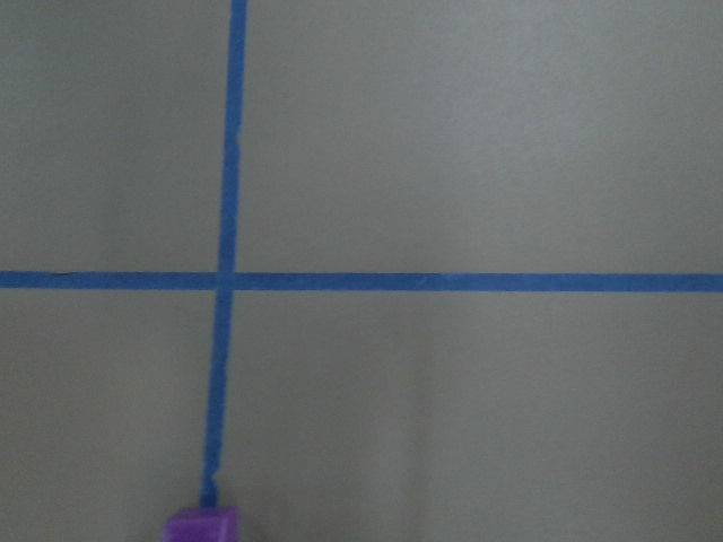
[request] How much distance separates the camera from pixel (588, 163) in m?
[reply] 0.293 meters
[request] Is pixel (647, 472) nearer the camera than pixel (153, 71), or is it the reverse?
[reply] pixel (647, 472)
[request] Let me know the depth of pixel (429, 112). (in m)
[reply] 0.302 meters
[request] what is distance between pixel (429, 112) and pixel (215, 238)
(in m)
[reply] 0.143 meters
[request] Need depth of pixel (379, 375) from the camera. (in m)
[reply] 0.279 meters
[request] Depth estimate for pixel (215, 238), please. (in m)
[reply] 0.295 meters
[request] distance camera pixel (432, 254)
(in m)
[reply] 0.288 meters
